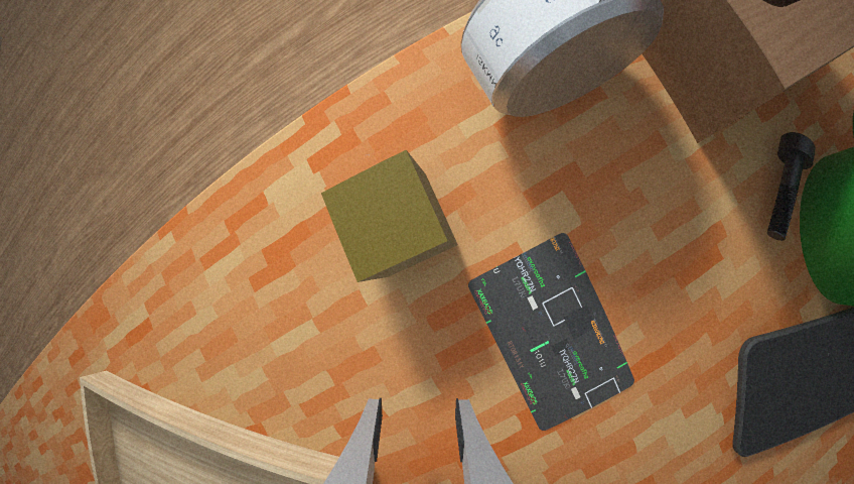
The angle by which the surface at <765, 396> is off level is 0°.
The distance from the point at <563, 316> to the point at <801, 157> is 0.161 m.
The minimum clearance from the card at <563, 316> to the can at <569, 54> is 0.057 m.
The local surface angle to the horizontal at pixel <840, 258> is 90°.
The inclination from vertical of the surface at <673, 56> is 0°.
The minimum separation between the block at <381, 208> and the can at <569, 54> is 0.039 m.
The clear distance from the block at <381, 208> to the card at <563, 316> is 0.018 m.
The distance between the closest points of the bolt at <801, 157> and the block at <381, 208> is 0.165 m.
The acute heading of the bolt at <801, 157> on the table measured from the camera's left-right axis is 64°.
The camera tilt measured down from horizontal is 81°.
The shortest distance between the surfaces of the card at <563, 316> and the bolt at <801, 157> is 0.101 m.
